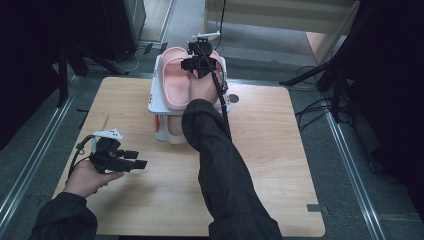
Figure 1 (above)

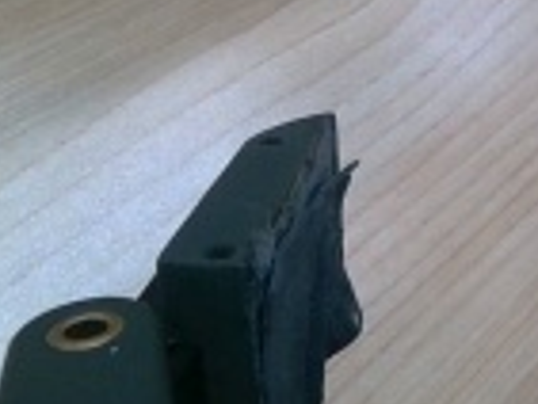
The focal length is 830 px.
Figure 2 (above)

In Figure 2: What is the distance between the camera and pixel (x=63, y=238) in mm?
about 170mm
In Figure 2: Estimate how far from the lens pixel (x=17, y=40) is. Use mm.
about 182mm
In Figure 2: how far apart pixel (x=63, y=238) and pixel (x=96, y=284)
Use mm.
about 11mm
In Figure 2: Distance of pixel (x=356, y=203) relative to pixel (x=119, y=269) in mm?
about 49mm
